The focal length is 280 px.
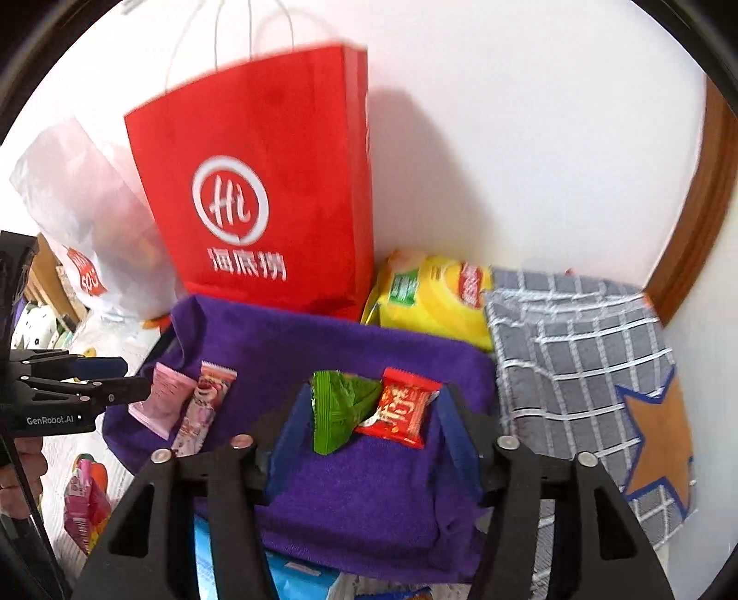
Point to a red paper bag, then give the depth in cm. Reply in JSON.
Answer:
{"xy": [268, 194], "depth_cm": 19.4}

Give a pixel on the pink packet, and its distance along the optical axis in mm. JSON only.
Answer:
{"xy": [162, 397], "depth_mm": 206}

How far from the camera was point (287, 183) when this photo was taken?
0.18 metres

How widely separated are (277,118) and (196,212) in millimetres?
128

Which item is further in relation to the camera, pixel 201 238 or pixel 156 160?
pixel 201 238

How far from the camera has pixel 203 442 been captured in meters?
0.20

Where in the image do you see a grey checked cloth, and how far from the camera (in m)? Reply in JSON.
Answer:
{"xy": [591, 369], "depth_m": 0.227}

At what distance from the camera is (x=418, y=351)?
259 millimetres

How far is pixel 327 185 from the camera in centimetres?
18.1

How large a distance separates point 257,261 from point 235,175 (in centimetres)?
8.6

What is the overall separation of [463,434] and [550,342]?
22.6cm

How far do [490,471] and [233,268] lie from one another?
0.899ft

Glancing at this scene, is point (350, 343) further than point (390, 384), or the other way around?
point (350, 343)

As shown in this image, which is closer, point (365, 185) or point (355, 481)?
point (355, 481)

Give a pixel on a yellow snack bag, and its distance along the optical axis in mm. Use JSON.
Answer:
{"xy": [429, 296], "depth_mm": 284}

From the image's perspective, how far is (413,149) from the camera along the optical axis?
256mm

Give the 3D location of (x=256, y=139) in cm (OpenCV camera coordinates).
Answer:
(-8.3, -12.1, 15.9)

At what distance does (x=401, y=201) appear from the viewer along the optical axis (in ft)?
0.99

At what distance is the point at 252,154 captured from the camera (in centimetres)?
16.9

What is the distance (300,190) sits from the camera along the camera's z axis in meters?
0.19

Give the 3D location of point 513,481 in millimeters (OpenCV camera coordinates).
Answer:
(36, 43, 58)

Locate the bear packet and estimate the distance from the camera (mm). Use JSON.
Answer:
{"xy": [203, 406], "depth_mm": 211}

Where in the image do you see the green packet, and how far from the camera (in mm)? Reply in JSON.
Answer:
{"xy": [342, 411], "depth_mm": 198}
